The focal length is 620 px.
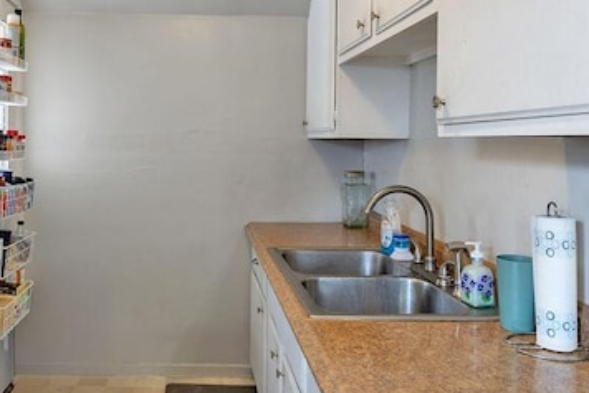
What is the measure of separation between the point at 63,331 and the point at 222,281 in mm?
905

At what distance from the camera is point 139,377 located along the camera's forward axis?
10.7 ft

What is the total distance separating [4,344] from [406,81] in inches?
89.0

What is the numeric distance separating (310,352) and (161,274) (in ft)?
6.96

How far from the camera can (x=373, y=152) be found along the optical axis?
128 inches

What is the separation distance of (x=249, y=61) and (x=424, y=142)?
119 centimetres

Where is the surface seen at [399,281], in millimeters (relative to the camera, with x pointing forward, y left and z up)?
(2072, -332, -276)

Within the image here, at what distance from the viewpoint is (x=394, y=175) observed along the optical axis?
2.92 m

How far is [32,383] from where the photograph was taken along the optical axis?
307 centimetres

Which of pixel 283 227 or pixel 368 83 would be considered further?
pixel 283 227

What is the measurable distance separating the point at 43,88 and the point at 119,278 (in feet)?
3.61

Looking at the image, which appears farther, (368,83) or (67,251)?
(67,251)

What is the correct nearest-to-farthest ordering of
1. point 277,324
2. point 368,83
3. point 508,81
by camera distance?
point 508,81 < point 277,324 < point 368,83

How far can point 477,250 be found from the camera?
1713 mm

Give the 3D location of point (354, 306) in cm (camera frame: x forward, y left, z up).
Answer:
(208, -19, -36)

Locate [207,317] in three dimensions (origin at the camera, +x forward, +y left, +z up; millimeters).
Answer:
(3336, 477, -665)

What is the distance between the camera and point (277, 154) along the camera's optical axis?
3.37 meters

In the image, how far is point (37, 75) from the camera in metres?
3.10

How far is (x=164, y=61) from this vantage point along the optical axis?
10.6 ft

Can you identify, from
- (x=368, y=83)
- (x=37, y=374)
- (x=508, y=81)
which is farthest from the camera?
(x=37, y=374)

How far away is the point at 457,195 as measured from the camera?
2211 millimetres

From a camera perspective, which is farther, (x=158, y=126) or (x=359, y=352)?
(x=158, y=126)

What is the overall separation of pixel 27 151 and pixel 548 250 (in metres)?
2.64
